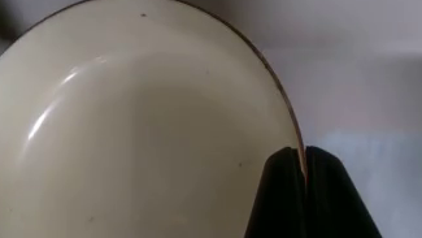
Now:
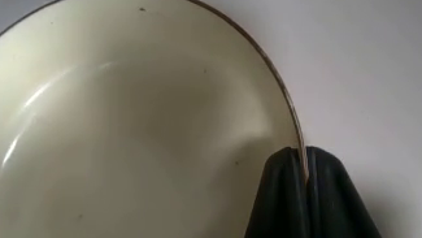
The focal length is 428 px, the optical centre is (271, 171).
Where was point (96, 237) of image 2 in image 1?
out of view
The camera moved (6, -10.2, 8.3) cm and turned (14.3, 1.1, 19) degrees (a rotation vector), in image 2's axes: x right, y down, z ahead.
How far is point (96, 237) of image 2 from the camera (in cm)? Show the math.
Same point in image 1: out of view, so can't triangulate
Depth ≈ 16.3 cm
